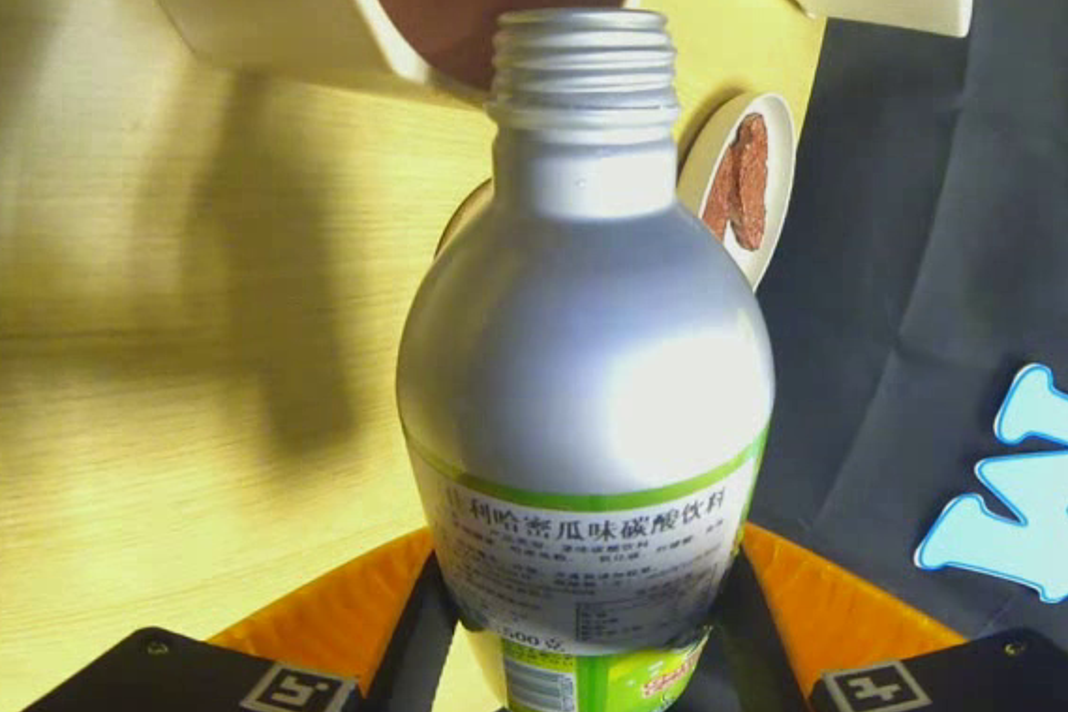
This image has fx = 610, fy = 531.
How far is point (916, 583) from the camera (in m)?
0.625
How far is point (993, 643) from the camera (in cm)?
6.6
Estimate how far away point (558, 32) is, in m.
0.077
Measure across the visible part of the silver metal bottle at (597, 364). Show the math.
True size: about 5.8 cm
Edge pixels: (400, 416), (763, 321)
Apparent size = sqrt((763 - 400)^2 + (416 - 321)^2) = 375 px
